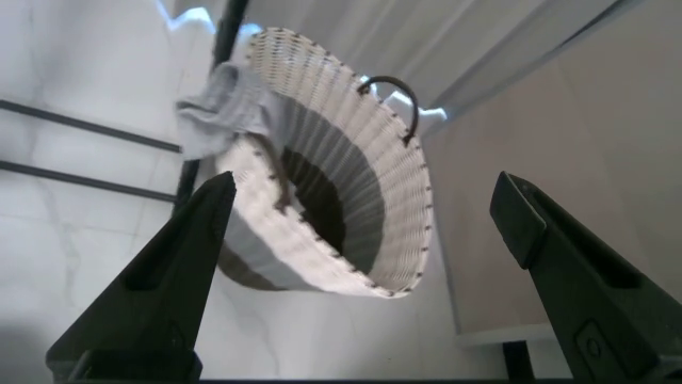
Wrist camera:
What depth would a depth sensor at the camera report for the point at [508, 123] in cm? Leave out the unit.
113.7
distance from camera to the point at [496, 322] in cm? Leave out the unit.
100.6
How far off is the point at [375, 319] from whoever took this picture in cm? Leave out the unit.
97.7
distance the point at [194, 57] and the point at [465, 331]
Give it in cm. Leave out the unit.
119.4
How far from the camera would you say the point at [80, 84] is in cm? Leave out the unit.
85.3
